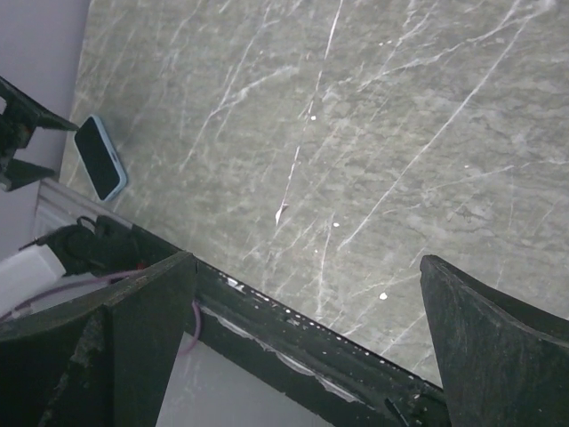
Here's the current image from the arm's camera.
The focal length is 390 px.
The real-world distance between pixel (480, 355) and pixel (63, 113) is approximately 89.3 cm.
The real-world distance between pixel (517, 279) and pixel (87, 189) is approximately 72.6 cm.
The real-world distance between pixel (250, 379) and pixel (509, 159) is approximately 45.5 cm.
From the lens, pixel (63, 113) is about 80.2 cm away.
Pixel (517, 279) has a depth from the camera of 38.7 cm.
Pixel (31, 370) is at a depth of 7.1 cm.
